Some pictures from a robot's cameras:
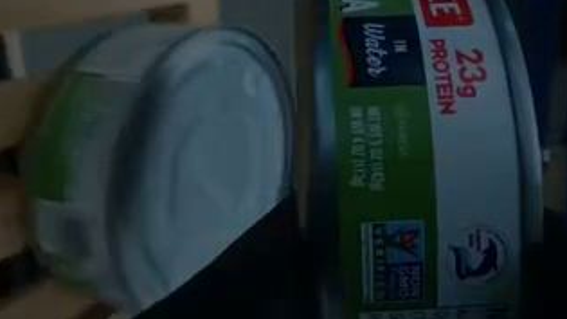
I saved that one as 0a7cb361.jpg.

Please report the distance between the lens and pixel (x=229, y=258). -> ~0.076 metres
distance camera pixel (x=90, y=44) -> ~0.163 metres
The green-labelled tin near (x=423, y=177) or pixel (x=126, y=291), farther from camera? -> pixel (x=126, y=291)
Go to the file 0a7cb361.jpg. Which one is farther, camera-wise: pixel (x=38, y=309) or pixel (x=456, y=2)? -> pixel (x=38, y=309)
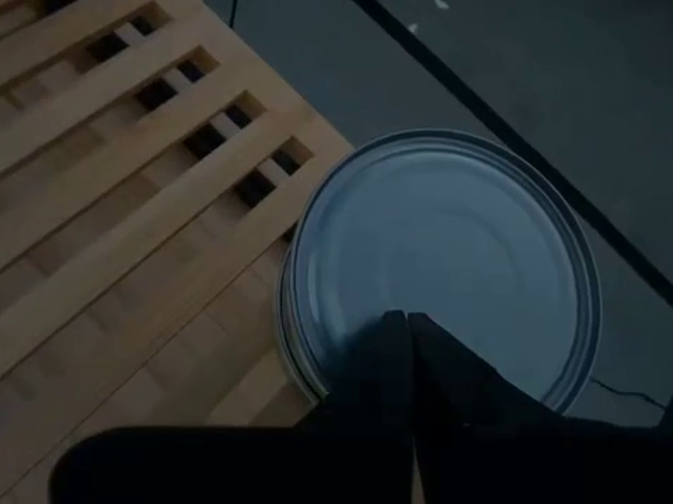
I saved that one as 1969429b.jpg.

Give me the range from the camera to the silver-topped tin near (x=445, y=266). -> ~0.121 metres
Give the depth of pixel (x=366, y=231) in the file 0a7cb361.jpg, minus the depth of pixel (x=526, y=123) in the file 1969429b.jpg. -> -1.185 metres
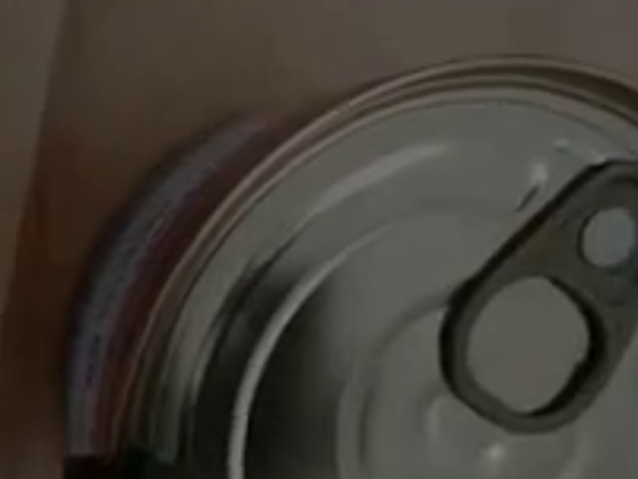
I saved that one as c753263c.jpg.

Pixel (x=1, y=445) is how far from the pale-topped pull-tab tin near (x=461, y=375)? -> ~0.063 metres
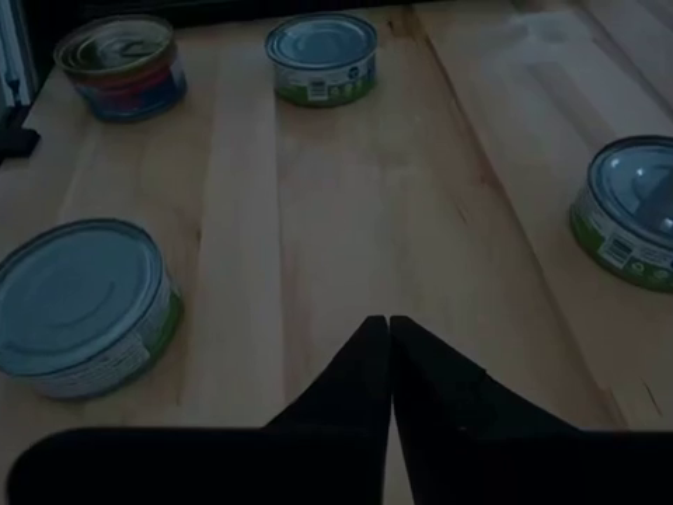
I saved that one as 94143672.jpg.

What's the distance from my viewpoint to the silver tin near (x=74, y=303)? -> ~0.206 metres
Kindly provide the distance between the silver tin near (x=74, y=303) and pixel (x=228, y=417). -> ~0.087 metres
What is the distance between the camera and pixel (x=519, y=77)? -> ~0.353 metres
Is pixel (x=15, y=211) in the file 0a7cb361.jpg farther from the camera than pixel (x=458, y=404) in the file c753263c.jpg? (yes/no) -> yes
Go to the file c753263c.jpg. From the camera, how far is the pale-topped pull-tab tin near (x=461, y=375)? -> ~0.115 metres
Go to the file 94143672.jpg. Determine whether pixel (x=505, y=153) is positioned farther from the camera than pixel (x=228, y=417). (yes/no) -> yes
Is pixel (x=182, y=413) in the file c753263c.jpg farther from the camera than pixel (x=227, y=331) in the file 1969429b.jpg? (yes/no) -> no
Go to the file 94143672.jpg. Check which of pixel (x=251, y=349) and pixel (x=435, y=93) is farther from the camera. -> pixel (x=435, y=93)
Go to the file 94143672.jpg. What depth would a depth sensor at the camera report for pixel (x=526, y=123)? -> ~0.317 metres
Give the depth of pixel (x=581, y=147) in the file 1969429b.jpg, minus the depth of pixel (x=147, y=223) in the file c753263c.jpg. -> 1.149 metres
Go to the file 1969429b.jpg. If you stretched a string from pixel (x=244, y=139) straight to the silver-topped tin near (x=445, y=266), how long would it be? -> ~0.100 metres
